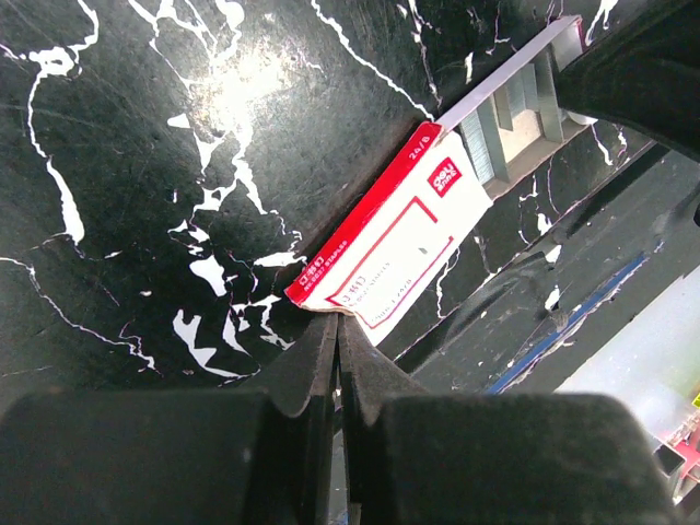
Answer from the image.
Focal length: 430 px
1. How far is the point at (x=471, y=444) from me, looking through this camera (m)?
0.032m, roughly.
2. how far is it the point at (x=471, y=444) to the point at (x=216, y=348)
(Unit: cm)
About 11.5cm apart.
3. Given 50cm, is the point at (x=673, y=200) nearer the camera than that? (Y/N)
Y
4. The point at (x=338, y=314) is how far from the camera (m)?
About 0.133m from the camera.
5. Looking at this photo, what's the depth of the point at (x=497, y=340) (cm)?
Roughly 22.3cm.
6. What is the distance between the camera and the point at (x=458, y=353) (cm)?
It's about 21.0cm away.
